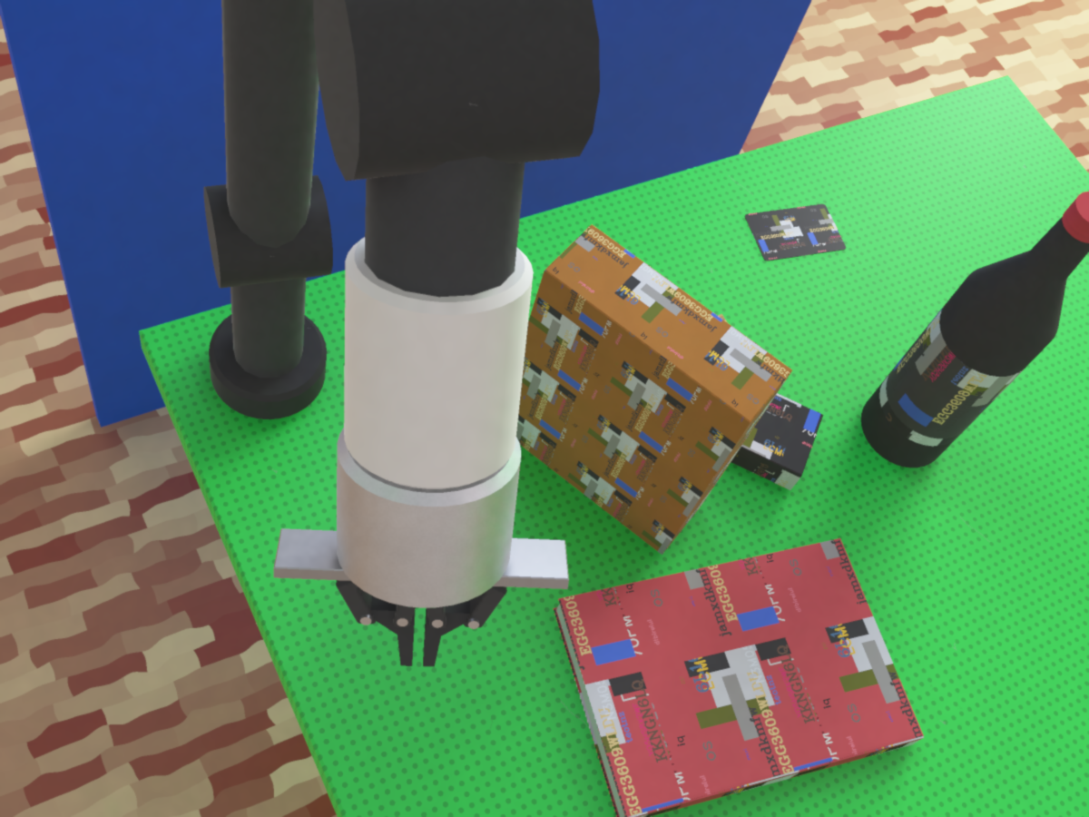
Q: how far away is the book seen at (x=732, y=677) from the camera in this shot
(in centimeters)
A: 92.5 cm
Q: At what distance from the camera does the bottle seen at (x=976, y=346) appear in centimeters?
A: 92.5 cm
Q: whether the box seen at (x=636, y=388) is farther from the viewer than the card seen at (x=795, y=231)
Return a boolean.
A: False
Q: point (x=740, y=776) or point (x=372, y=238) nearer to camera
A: Point (x=372, y=238)
